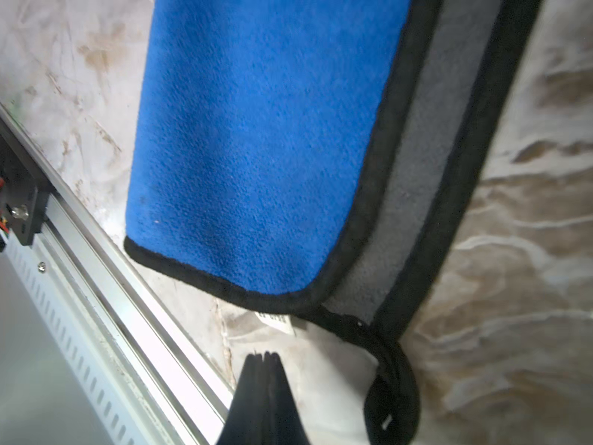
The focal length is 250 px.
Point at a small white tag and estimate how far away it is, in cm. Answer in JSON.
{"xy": [280, 322], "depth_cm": 12.4}
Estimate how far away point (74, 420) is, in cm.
23.0
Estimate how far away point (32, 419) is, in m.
0.277
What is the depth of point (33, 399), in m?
0.272
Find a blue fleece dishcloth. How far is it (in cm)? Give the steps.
Location: (265, 77)
Endpoints: (138, 117), (365, 151)
Size in the image = √((365 − 138)² + (151 − 117)²) = 230 px
Actual size ≈ 10.3 cm
Depth = focal length × actual size ÷ size in the image = 250 × 10.3 ÷ 230 = 11.2 cm
